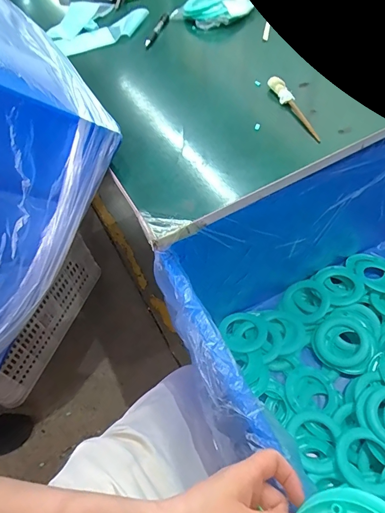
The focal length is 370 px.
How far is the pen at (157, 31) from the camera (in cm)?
81.5
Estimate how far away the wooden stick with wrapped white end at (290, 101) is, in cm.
59.9
